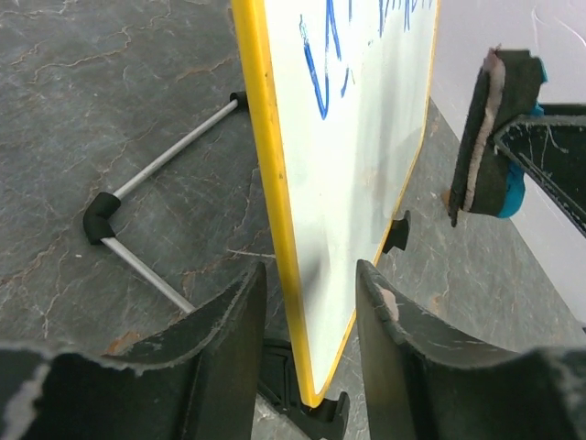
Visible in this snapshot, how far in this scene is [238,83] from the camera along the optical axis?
0.964 ft

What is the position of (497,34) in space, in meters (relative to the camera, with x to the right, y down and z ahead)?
(0.255, -0.231, 0.476)

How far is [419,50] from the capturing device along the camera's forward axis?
0.905ft

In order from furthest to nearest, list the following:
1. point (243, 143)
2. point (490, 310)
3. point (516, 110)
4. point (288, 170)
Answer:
1. point (490, 310)
2. point (243, 143)
3. point (516, 110)
4. point (288, 170)

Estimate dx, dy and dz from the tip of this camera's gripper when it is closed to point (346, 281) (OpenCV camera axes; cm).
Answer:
(1.9, 1.0, 3.7)

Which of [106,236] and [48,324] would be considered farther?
[106,236]

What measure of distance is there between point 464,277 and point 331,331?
0.263 metres

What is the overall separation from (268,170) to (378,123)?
111 mm

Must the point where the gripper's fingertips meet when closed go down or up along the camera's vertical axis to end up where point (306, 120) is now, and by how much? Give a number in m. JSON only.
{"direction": "up", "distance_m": 0.048}

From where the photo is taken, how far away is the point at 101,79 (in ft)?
0.741

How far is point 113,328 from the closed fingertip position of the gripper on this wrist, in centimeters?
9.6

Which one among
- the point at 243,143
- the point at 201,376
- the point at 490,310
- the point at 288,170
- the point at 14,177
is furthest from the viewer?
the point at 490,310

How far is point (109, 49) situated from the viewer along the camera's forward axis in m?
0.237

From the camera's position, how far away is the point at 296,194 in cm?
11.7

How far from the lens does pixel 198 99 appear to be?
26.3 cm

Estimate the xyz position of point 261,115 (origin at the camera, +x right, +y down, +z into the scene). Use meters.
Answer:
(-0.007, -0.025, 0.096)

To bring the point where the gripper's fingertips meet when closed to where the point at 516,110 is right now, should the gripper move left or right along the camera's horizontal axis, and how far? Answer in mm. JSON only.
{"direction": "right", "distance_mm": 84}

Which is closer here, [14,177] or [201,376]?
[201,376]

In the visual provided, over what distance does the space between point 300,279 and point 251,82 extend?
6.6 cm

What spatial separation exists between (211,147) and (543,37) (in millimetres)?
436

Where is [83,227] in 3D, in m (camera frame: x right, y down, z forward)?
(-0.097, 0.004, 0.189)

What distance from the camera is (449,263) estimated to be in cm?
37.9

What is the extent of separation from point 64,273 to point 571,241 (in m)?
0.589

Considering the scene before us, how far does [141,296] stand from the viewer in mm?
193

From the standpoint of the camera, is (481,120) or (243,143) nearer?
(481,120)

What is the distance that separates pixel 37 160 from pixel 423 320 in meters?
0.185

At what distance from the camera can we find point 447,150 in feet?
1.574
